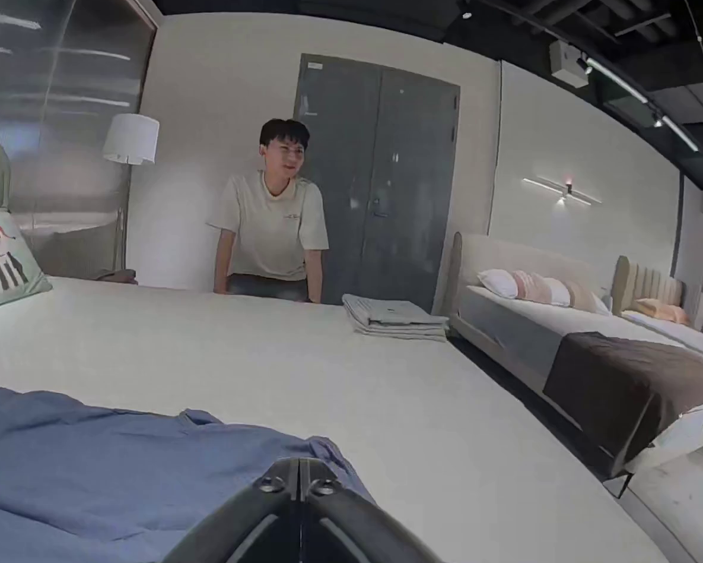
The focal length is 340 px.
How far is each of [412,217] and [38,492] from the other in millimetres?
2924

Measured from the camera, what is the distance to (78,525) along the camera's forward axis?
7.24 inches

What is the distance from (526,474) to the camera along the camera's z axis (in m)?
0.408

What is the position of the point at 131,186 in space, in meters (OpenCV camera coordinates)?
(-1.808, -0.854, 2.371)

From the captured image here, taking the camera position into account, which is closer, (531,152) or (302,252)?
(302,252)

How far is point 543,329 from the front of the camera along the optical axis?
1.696 meters

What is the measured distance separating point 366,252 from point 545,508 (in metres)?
2.589

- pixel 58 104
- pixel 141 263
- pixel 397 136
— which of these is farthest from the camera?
pixel 397 136

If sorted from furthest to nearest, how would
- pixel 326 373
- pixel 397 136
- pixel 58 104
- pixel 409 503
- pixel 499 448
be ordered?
pixel 397 136 > pixel 58 104 > pixel 326 373 > pixel 499 448 > pixel 409 503

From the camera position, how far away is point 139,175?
2371mm

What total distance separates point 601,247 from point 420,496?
13.446ft

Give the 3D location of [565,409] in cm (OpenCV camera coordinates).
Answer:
(107.2, 58.8, 138.0)

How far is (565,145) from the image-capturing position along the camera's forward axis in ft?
9.807

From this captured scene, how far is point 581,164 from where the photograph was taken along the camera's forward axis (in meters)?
3.055

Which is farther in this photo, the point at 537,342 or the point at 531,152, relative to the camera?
the point at 531,152

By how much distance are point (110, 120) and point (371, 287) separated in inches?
100.40

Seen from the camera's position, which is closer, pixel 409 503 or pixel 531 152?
pixel 409 503

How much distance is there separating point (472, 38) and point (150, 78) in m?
3.007

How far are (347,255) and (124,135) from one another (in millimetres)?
1925

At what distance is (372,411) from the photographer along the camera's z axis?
1.772 feet

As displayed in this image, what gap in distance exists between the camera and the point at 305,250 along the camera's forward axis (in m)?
1.401

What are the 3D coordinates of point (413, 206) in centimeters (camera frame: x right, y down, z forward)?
(54.5, -65.1, 287.1)

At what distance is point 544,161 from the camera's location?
2.972 meters
